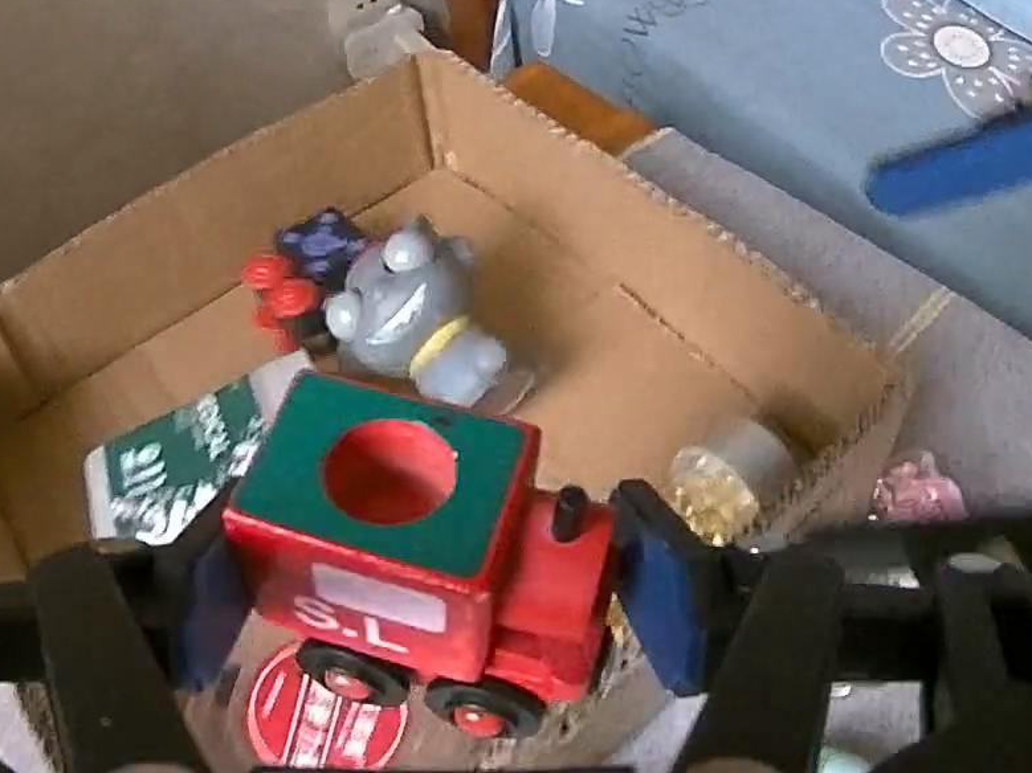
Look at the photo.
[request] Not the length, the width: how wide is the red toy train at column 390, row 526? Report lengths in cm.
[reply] 5.0 centimeters
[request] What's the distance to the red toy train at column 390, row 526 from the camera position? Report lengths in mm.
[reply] 118 millimeters
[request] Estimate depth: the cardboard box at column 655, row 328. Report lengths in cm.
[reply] 36.1 centimeters
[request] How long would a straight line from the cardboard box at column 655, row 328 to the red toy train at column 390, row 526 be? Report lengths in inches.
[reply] 10.1 inches
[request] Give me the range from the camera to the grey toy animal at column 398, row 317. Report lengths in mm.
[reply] 331 millimeters
